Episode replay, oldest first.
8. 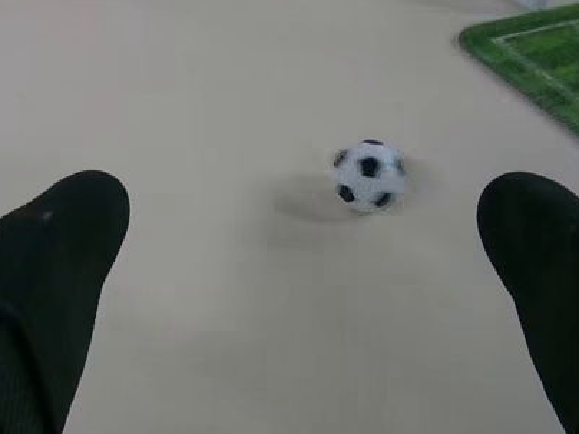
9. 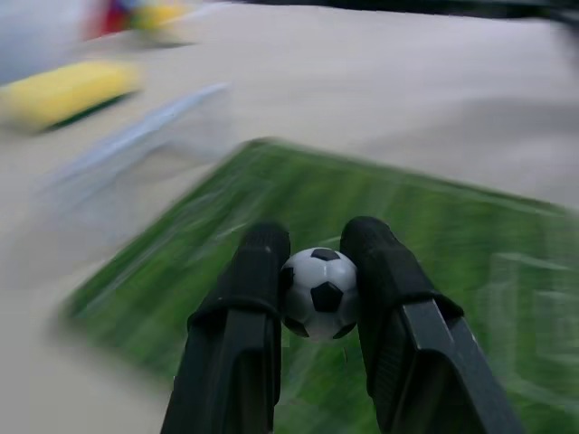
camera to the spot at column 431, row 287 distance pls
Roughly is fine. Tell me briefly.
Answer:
About 7cm from the camera.
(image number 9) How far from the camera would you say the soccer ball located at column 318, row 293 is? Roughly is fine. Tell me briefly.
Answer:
It's roughly 8cm from the lens.
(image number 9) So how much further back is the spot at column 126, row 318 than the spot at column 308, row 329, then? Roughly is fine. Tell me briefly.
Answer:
Around 10cm deeper.
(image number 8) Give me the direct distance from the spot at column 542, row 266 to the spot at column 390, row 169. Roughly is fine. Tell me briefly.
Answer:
Approximately 9cm.
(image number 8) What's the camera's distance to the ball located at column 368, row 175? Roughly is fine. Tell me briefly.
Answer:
It's roughly 17cm from the lens.
